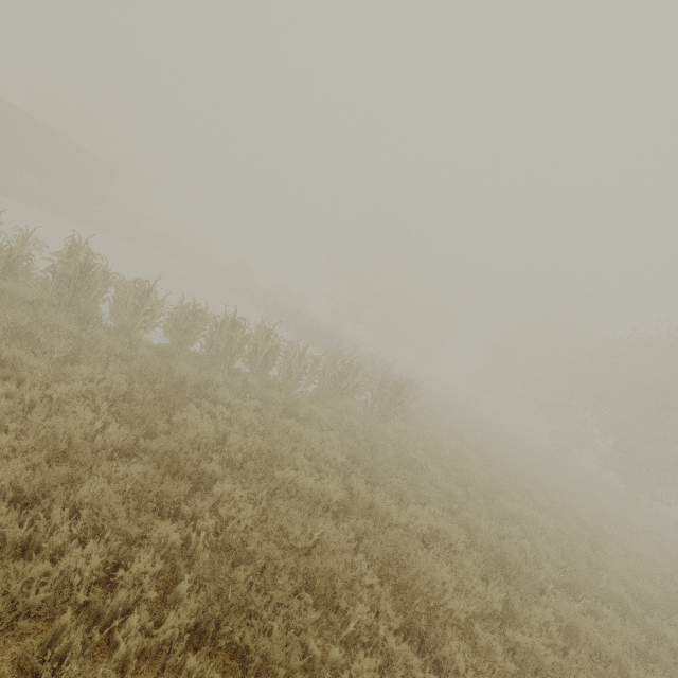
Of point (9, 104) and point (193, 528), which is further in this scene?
point (9, 104)

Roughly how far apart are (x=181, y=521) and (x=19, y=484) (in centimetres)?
155

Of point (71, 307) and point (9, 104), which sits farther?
point (9, 104)

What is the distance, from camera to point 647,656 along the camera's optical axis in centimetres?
582

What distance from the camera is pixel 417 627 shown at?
391 cm

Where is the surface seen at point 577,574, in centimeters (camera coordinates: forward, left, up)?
(667, -470, -464)

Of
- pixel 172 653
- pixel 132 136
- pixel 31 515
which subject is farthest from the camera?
pixel 132 136

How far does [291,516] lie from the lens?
169 inches

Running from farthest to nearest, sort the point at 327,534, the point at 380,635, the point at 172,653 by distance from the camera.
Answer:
the point at 327,534, the point at 380,635, the point at 172,653

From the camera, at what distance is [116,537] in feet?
10.3

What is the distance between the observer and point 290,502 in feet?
16.3

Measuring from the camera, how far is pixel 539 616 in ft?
16.6

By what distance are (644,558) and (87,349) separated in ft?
56.2

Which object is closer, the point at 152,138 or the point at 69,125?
the point at 69,125

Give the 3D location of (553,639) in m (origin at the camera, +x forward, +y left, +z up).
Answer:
(4.89, -3.10, -4.34)

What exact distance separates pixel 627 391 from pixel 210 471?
2620 centimetres

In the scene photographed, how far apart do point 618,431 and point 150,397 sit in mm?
27531

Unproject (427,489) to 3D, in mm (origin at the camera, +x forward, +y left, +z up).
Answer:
(8039, -2098, -3580)

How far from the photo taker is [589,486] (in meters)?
21.0

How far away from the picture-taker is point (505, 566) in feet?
21.4
